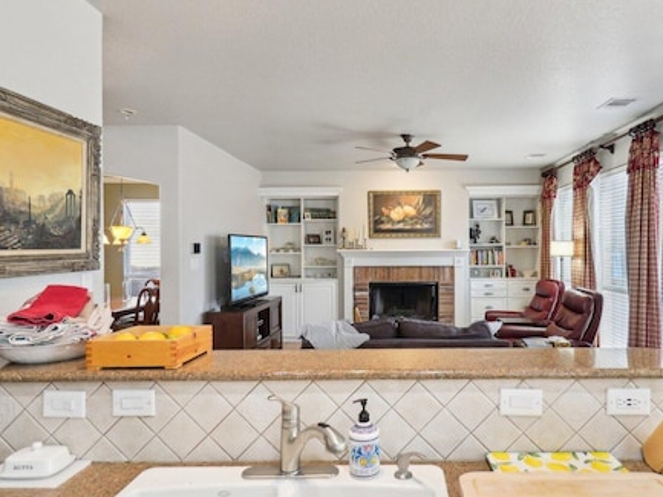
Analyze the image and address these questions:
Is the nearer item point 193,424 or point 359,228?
point 193,424

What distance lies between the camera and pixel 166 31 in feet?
9.19

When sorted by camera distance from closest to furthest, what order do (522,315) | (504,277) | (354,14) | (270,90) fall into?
(354,14) → (270,90) → (522,315) → (504,277)

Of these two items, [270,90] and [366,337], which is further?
[270,90]

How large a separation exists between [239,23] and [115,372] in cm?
195

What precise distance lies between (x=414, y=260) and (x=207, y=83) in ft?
13.7

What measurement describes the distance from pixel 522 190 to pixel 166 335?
6.54m

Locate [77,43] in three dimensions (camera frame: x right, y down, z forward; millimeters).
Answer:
(-1162, -950, 2462)

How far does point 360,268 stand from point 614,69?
456 cm

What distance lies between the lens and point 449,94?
371cm

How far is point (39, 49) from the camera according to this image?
222 centimetres

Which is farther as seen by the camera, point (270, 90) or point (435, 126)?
point (435, 126)

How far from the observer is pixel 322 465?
1.32 meters

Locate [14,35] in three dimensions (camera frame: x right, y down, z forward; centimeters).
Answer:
(-121, -82, 209)

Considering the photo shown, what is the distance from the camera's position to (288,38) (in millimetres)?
2834

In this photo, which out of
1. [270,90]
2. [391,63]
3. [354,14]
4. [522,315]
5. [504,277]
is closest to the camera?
[354,14]

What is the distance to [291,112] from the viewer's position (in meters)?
4.35

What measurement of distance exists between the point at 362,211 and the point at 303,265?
4.01 feet

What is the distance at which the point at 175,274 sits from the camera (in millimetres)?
4932

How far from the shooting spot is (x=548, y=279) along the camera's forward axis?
627 cm

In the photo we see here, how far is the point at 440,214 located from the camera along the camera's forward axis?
717 centimetres

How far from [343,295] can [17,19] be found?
18.3 feet

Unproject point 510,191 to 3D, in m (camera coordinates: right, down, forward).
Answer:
(2.68, -0.85, 7.06)
